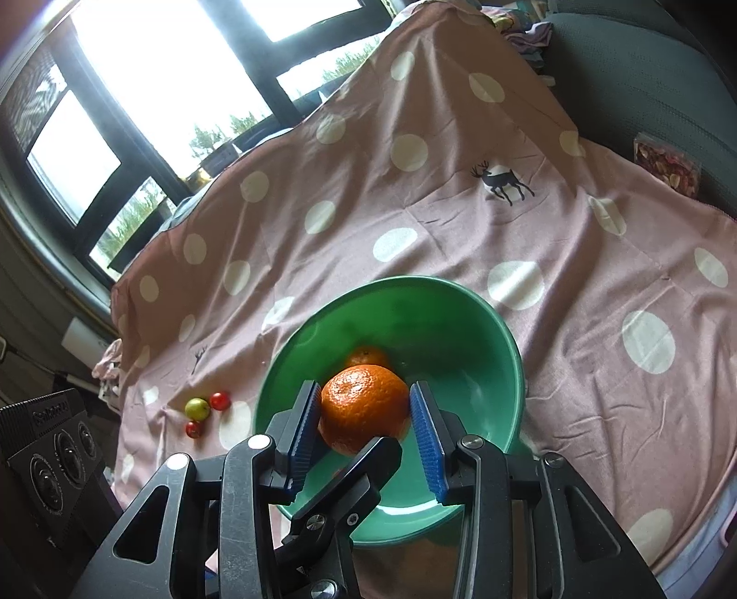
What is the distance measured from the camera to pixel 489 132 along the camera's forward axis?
35.4 centimetres

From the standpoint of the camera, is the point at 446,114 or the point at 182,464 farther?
the point at 446,114

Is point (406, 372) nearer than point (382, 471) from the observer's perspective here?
No

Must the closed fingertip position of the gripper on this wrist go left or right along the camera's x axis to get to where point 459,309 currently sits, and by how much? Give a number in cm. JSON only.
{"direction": "right", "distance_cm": 6.9}

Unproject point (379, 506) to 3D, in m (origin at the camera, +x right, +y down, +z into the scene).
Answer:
(0.010, 0.152, 0.190)

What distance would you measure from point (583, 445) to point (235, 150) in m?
1.447

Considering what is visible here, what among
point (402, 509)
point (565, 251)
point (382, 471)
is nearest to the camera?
point (382, 471)

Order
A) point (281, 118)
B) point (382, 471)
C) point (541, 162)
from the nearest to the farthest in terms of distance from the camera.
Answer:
1. point (382, 471)
2. point (541, 162)
3. point (281, 118)

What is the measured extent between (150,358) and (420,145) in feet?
2.515

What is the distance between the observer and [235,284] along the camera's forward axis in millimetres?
504

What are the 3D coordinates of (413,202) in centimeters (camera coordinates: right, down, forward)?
(7.4, -18.2, 42.4)

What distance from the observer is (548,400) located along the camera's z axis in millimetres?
186

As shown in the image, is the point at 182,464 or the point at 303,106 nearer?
the point at 182,464

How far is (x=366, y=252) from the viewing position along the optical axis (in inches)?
15.87

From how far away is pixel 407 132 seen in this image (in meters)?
0.413

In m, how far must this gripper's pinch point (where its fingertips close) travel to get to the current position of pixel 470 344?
0.122

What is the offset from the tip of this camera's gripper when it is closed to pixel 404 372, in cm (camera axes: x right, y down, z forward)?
(3.3, 1.6, 13.1)

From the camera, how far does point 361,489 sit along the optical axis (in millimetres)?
86

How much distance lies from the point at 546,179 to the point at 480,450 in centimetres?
42.5

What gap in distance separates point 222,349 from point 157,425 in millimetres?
189

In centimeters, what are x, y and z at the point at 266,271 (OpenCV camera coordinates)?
(-17.6, -7.8, 47.3)

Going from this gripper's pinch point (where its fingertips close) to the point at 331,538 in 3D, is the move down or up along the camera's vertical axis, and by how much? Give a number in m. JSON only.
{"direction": "down", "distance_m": 0.031}

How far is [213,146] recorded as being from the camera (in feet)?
3.190

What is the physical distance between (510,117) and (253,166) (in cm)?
50.5

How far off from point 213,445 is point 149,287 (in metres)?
0.490

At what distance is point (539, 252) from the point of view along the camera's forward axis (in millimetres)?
277

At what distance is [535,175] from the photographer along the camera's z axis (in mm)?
337
